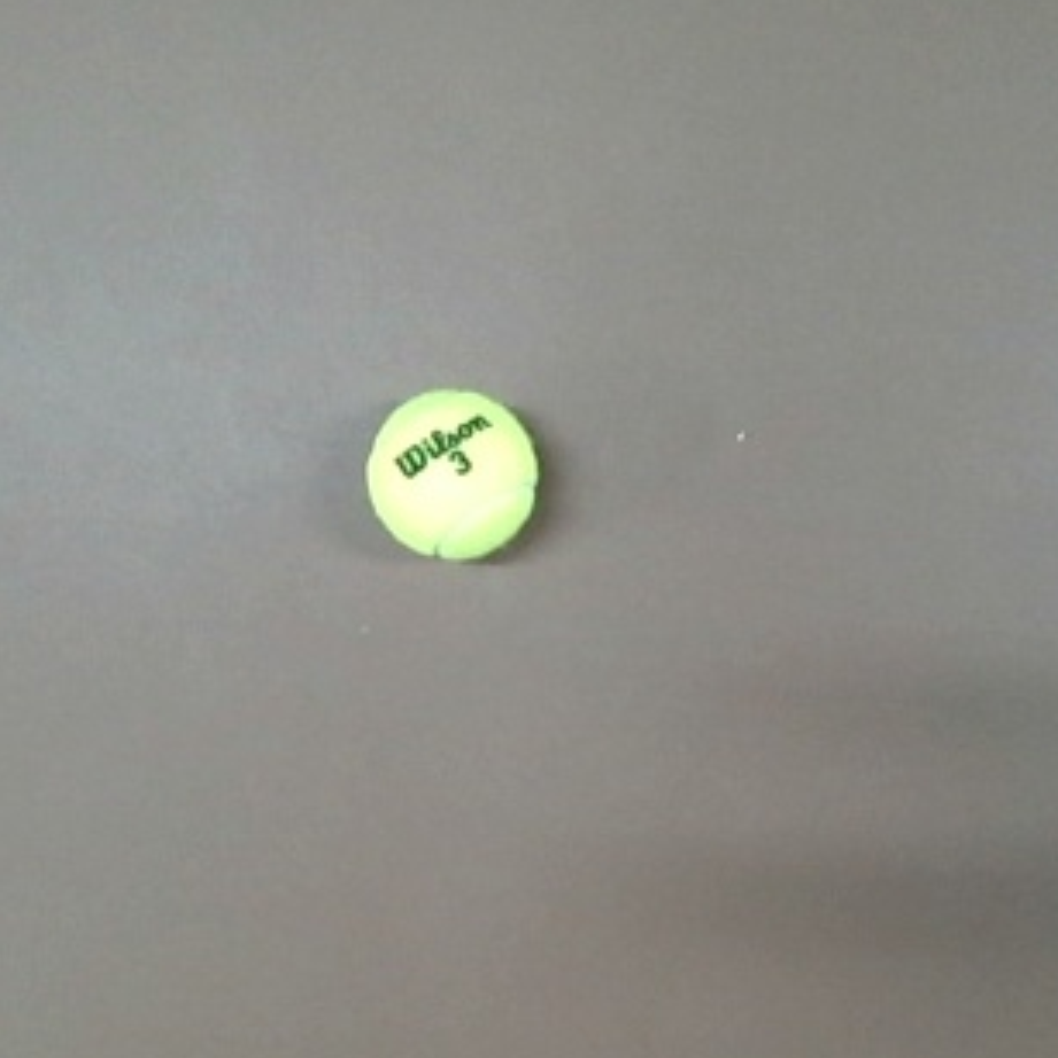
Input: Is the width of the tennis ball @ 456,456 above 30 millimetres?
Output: yes
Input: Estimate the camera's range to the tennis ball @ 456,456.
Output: roughly 52.2 centimetres
